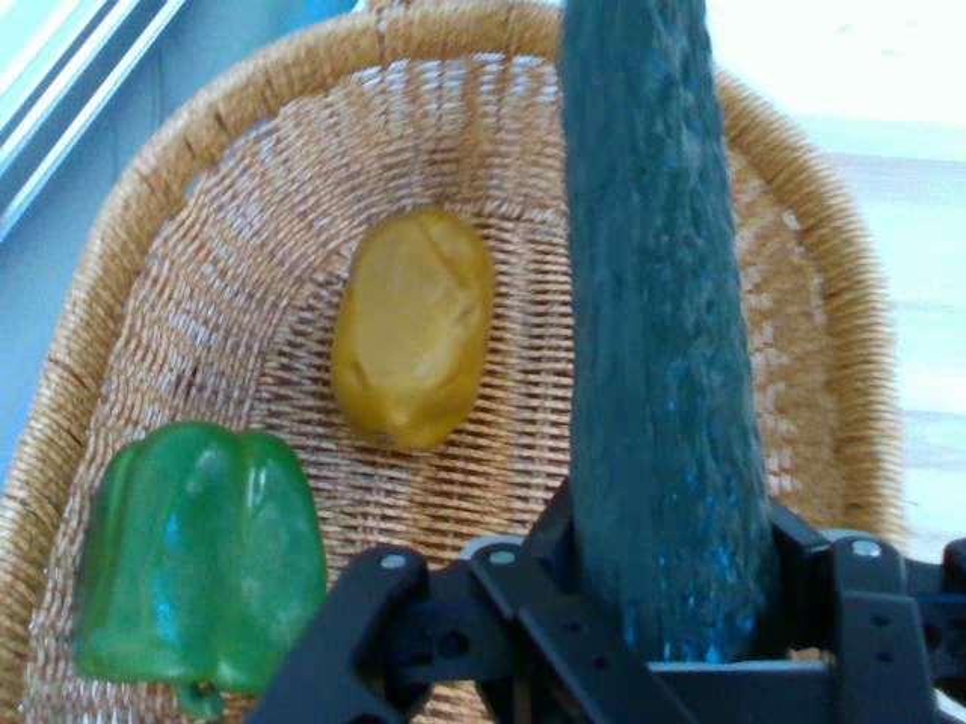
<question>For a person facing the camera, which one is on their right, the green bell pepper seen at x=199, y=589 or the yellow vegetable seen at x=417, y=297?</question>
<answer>the green bell pepper</answer>
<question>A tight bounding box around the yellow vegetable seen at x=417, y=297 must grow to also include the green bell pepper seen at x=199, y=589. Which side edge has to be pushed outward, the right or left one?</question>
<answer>left</answer>
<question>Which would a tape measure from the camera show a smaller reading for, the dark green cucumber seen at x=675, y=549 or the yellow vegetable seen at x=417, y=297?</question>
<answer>the dark green cucumber</answer>
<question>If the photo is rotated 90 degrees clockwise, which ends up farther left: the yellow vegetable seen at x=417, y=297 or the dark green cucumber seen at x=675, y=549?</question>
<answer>the dark green cucumber</answer>
